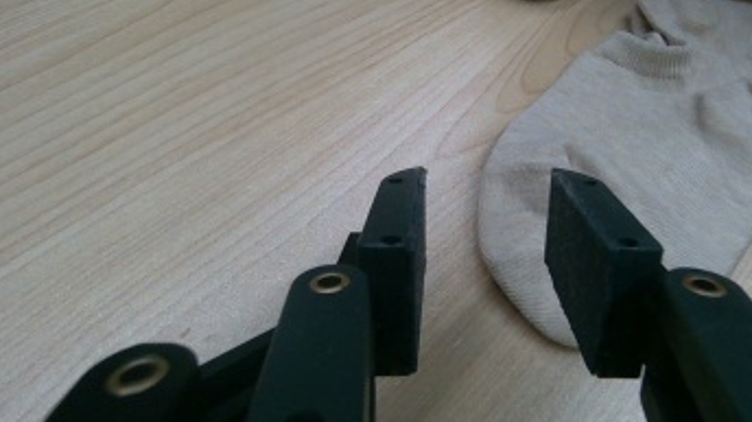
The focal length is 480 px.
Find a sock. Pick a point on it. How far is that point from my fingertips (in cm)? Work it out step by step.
Where the fingertips would meet: at (484, 208), depth ≈ 11.2 cm
Sock: at (678, 114), depth ≈ 17.2 cm
Ahead = object depth - fingertip depth = 17.2 - 11.2 = 6.0 cm
Right of the fingertips ≈ 7.7 cm
Down from the fingertips ≈ -3.1 cm
Distance = √(ahead² + right² + down²) = √(6.0² + 7.7² + (-3.1)²) = 10.2 cm
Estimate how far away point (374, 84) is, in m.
0.173
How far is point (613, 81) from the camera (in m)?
0.180
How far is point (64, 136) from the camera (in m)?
0.149
